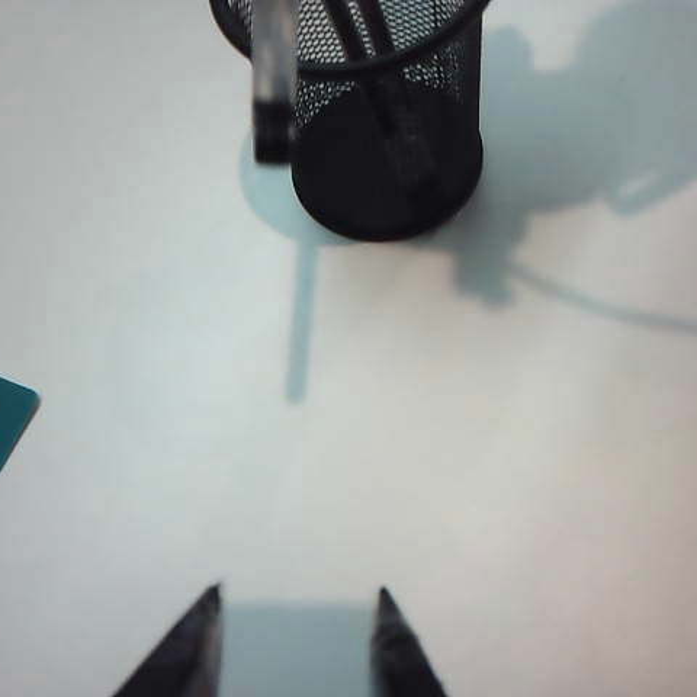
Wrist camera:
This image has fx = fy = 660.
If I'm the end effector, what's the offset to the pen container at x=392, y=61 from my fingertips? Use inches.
right: 0.7, up: 2.4, forward: 5.4
